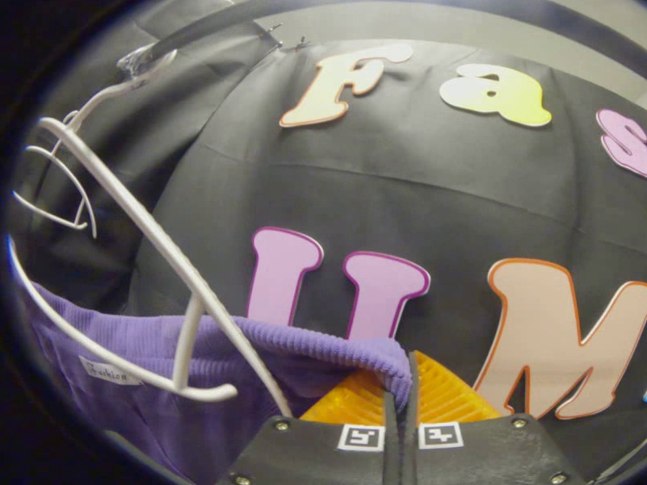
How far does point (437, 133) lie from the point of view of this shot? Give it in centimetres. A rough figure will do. Somewhere near 39cm.
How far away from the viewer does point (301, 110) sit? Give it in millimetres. I'd say 528mm.
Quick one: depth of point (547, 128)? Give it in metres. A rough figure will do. That's 0.31m.
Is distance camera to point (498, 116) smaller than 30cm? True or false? false
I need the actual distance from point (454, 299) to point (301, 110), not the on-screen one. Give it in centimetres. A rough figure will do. approx 54cm
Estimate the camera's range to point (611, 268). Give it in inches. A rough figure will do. That's 8in.
